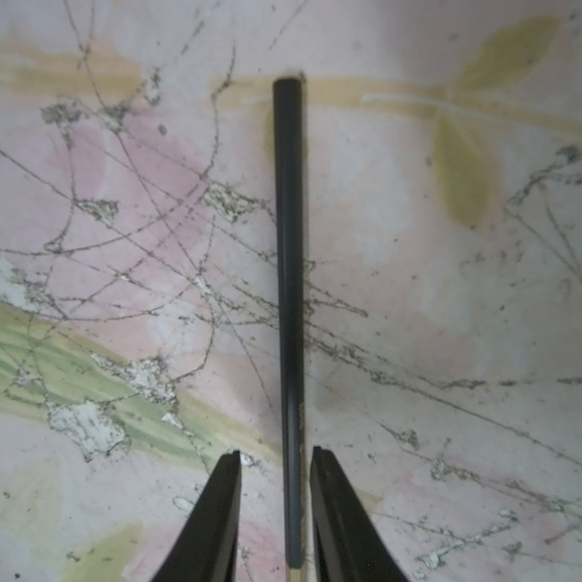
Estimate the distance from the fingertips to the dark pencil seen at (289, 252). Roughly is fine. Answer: ~6 cm
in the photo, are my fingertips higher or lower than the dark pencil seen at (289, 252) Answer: lower
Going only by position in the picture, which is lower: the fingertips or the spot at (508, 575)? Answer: the spot at (508, 575)
